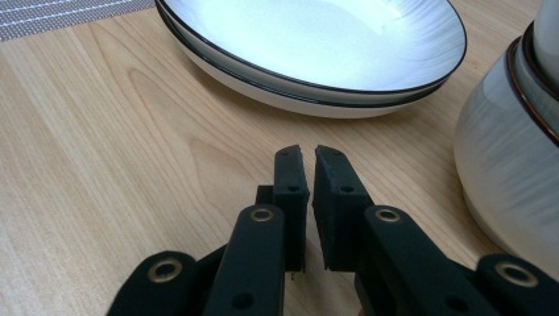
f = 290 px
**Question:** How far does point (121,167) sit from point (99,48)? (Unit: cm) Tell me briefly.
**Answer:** About 8.4 centimetres, straight-line.

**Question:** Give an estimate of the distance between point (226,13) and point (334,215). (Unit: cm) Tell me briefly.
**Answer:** About 16.8 centimetres, straight-line.

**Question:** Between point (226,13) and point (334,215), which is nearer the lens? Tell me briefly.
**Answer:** point (334,215)

